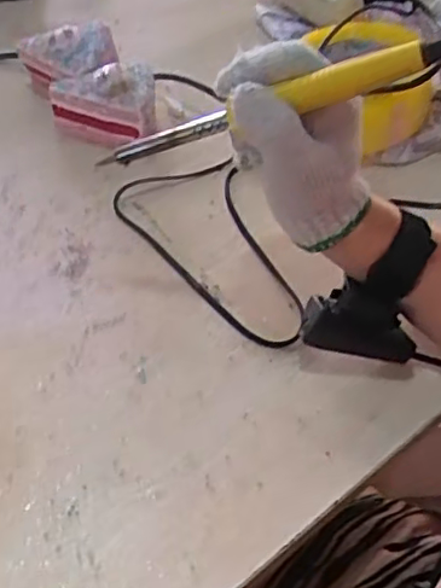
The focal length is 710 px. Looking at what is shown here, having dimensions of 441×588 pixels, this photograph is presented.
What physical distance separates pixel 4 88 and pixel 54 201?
7.10 inches

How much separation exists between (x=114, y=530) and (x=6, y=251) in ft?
0.80

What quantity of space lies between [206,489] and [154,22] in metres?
0.53

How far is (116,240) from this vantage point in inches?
21.60

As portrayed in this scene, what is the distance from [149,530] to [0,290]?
0.22m

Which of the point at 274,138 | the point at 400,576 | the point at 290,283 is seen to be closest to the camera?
the point at 274,138

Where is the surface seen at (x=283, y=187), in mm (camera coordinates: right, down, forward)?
(35, -60, 402)

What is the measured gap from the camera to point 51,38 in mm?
616

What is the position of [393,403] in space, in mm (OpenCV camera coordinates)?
(113, 72, 468)

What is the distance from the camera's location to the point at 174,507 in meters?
0.42

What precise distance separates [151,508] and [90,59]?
0.40 m

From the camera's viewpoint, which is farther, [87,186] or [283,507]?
[87,186]

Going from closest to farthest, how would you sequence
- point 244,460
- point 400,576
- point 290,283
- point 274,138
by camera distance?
1. point 274,138
2. point 244,460
3. point 400,576
4. point 290,283

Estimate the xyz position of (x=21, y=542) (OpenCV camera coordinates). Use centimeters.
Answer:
(-11.4, 14.3, 40.0)

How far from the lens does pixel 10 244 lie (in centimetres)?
55.2

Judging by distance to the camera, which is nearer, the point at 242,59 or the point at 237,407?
the point at 242,59

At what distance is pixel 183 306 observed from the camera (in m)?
0.51

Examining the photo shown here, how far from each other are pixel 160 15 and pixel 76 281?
38.6 cm

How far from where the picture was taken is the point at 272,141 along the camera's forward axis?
1.268ft

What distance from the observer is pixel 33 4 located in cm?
78.6

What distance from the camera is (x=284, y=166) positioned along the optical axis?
39.5cm

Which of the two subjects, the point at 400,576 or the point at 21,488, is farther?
the point at 400,576

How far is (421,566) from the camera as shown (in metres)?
0.49
